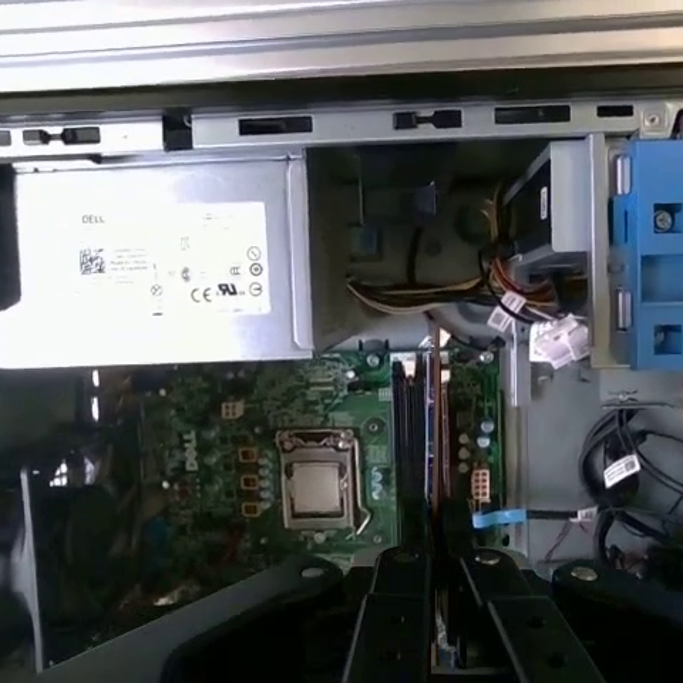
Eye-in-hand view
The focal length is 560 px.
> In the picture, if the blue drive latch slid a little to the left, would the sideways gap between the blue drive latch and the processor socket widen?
No.
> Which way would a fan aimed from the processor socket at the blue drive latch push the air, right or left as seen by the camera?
Right.
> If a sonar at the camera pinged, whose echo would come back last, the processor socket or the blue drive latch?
The processor socket.
